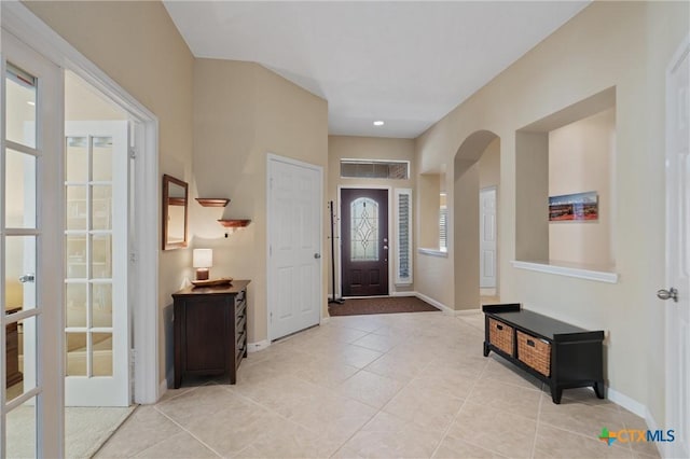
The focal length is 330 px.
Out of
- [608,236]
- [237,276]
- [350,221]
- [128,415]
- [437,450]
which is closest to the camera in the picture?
[437,450]

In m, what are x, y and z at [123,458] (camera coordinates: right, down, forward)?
(-1.22, 1.26, 1.81)

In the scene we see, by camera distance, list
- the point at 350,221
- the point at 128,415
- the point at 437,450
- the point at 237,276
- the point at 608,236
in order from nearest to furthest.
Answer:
the point at 437,450, the point at 128,415, the point at 237,276, the point at 608,236, the point at 350,221

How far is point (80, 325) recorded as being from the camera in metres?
2.26

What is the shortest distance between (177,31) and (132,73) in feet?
3.50

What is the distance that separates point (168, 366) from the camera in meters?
2.67

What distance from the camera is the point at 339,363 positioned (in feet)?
10.3

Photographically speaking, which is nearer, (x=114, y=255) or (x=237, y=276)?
(x=114, y=255)

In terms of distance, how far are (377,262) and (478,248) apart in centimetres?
201

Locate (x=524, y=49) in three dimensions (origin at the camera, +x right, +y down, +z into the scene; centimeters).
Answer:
(175, -176, 320)

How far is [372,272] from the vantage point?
635 cm

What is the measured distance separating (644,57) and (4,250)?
3596mm

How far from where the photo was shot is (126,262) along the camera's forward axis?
90.7 inches

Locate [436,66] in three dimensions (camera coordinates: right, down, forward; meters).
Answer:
(0.99, -1.78, 3.58)

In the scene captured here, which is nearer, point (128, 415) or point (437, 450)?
point (437, 450)

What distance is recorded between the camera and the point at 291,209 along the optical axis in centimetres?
400

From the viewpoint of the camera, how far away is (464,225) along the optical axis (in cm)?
484

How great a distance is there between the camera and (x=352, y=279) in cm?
627

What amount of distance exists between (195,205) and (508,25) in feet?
10.9

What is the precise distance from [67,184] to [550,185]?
18.5 feet

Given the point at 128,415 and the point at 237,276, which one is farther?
the point at 237,276

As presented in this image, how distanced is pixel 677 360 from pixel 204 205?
3558mm

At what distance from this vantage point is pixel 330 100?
4551mm
